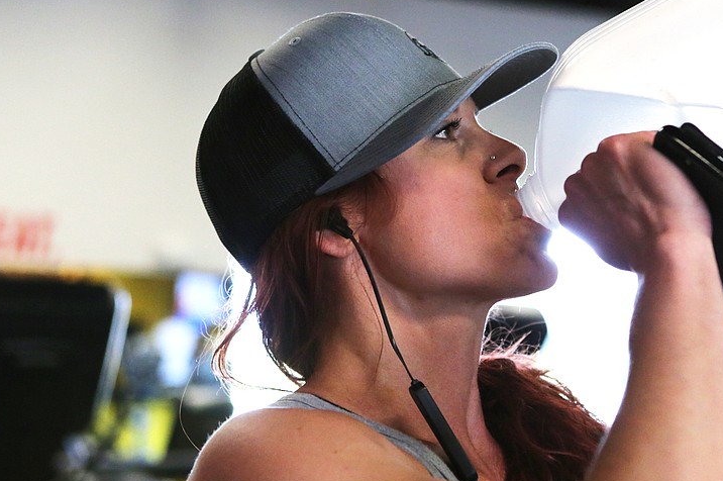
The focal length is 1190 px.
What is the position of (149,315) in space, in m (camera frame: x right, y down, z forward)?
(-1.16, 0.41, 6.60)

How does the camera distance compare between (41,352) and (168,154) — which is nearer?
(41,352)

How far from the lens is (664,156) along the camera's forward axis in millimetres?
853

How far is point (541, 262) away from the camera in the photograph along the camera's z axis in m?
1.14

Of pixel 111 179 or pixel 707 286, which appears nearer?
pixel 707 286

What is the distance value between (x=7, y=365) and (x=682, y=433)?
3.03 m

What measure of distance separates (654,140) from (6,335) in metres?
2.95

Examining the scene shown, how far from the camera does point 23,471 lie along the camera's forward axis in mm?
3632

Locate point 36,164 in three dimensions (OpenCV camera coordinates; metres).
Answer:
(-1.62, -0.38, 6.03)

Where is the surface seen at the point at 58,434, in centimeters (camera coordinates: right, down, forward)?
(-92, 59, 365)

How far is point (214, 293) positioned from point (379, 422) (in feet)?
17.7

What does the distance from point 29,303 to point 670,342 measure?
2968mm

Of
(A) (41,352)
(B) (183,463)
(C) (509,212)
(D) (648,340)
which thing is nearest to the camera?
(D) (648,340)

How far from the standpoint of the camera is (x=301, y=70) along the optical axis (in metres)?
1.17

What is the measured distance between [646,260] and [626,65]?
335 mm

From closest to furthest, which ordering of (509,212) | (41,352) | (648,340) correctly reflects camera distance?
(648,340) < (509,212) < (41,352)

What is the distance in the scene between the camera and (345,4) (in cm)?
678

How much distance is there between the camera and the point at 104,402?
19.2 ft

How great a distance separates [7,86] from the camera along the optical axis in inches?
237

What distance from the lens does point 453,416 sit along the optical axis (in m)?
1.21

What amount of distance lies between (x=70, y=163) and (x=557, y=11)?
317cm

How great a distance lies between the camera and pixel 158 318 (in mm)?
6590
